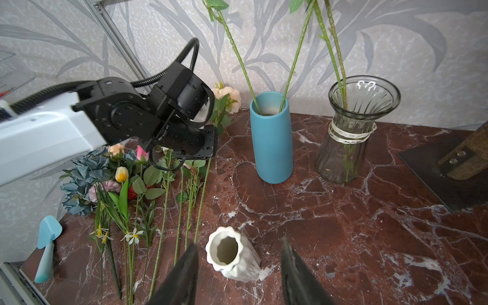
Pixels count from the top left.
The axial distance from the jaws to the green stem near x=309, y=14 is 244 millimetres.
In the gripper's camera frame, the direction toward the green stem near x=309, y=14 is up.
Laterally, the green stem near x=309, y=14 lies away from the gripper tips by 100 millimetres to the right.
